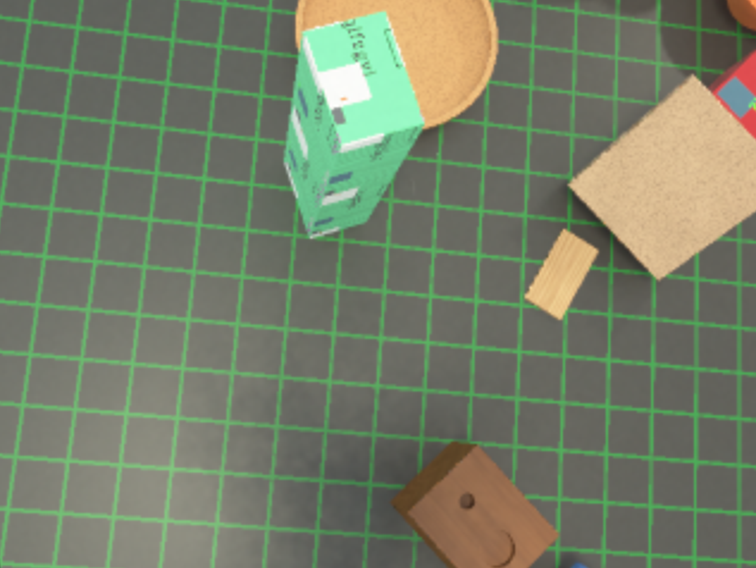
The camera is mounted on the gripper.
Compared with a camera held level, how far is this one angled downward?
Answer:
75°
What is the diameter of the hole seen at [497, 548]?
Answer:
23 millimetres
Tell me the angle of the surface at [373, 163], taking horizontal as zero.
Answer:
90°
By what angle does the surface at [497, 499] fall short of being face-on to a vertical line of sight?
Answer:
0°
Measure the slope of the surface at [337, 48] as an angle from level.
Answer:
0°
